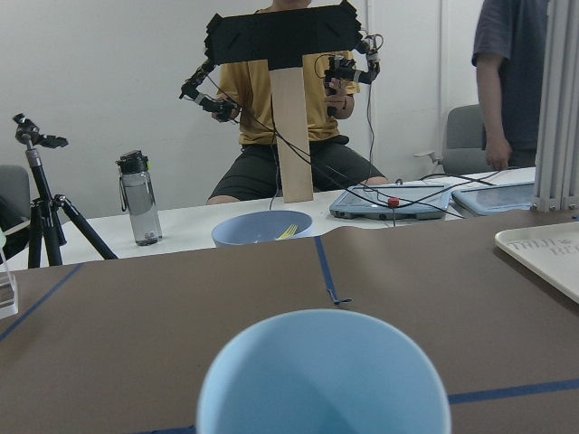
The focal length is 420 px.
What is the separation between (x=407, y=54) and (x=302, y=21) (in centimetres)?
147.9

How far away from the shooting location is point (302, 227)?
842 mm

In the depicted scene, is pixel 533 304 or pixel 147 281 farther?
pixel 147 281

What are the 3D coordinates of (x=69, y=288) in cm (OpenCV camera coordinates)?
(-32.3, 10.2, 61.4)

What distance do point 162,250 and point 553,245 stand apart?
0.803 meters

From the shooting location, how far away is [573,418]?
11.71 inches

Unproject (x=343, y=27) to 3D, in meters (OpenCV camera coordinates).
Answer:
(0.146, -0.526, 1.153)

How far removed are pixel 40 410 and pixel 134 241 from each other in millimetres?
771

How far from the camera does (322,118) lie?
1.649 meters

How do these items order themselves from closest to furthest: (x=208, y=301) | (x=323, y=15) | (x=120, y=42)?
(x=208, y=301)
(x=323, y=15)
(x=120, y=42)

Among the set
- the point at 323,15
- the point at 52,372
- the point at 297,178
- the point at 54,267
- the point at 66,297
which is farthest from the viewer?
the point at 297,178

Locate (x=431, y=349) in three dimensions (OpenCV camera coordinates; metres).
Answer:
(0.131, 0.121, 0.391)

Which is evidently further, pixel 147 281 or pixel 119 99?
pixel 119 99

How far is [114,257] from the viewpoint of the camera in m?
0.946

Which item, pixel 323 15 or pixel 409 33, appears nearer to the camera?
pixel 323 15

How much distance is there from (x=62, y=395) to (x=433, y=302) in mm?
385

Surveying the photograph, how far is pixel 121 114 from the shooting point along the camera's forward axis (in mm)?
2401

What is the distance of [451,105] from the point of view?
8.236 ft

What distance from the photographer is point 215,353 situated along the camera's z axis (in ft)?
1.388

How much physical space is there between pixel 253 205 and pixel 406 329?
0.931 m

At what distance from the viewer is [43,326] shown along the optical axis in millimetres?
514

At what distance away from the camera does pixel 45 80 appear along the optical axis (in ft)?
7.592

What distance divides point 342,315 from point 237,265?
1.355 ft
